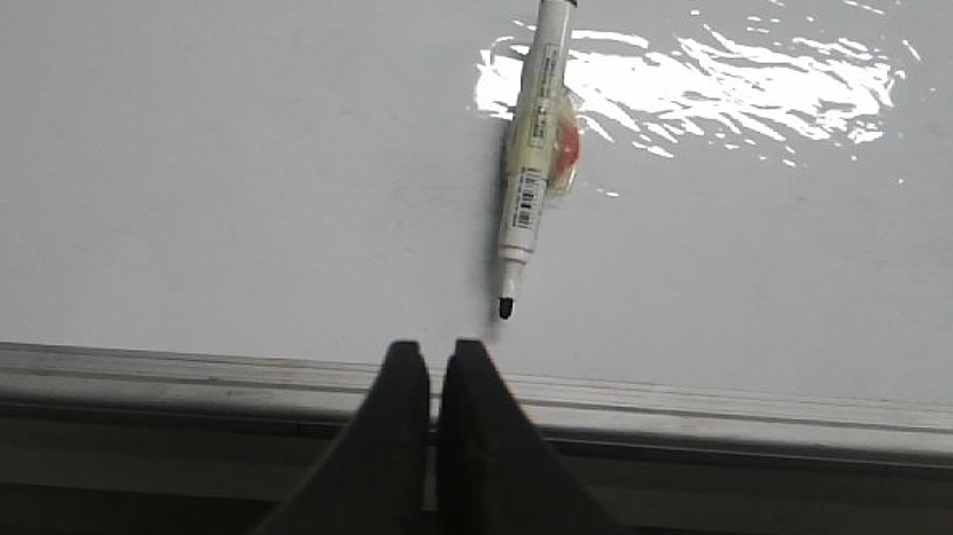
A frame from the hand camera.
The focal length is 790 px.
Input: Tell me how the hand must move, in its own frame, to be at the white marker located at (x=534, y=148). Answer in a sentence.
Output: The gripper should go 40 mm to the right, 27 mm down and 192 mm forward.
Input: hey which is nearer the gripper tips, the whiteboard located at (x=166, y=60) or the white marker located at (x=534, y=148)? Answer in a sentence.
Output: Given the whiteboard located at (x=166, y=60) and the white marker located at (x=534, y=148), the closer one to the gripper is the white marker.
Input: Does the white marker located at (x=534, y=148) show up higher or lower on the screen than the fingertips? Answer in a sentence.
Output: In the camera image, the white marker located at (x=534, y=148) appears higher than the fingertips.
